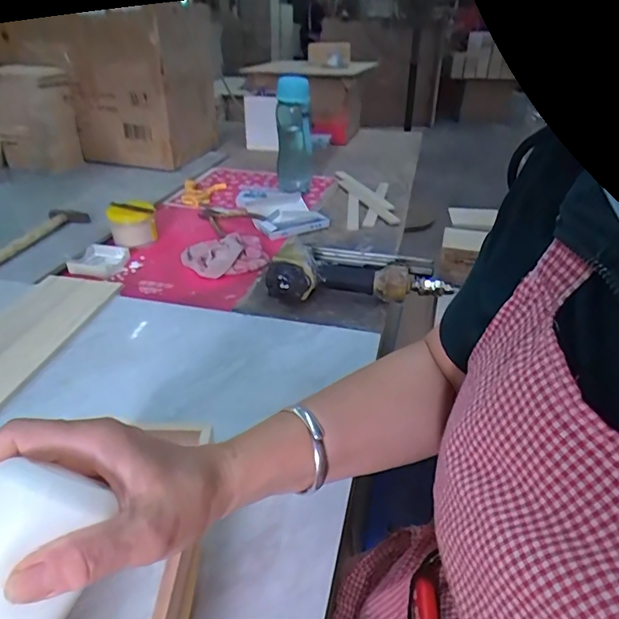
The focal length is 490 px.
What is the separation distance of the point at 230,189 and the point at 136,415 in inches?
29.82

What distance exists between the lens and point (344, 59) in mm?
1463

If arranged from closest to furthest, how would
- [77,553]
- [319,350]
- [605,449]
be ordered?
[605,449] → [77,553] → [319,350]

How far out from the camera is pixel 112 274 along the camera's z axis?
0.789 m

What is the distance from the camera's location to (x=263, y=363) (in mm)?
560

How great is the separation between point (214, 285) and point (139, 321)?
16.0 centimetres

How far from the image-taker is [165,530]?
0.796ft

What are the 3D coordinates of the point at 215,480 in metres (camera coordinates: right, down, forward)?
(-0.054, 0.099, 0.281)

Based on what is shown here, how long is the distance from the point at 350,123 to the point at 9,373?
124.1 cm

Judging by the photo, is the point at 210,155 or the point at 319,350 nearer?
the point at 319,350

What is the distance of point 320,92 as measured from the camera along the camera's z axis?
4.349 feet

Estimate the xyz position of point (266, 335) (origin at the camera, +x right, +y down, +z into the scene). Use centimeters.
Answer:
(-5.5, 3.3, 61.0)

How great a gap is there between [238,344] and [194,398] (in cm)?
10.4

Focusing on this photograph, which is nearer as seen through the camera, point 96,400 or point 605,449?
point 605,449

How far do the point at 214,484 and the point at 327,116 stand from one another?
1.273 meters

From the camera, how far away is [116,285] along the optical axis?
69.6cm

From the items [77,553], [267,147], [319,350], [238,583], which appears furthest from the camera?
[267,147]

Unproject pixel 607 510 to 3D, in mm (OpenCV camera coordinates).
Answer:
(107, 72, 174)

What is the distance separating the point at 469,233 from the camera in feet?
3.464

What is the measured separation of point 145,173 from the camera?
1284mm

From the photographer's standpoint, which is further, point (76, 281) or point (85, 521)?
point (76, 281)

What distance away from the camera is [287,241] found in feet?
2.917

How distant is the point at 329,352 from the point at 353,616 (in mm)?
273
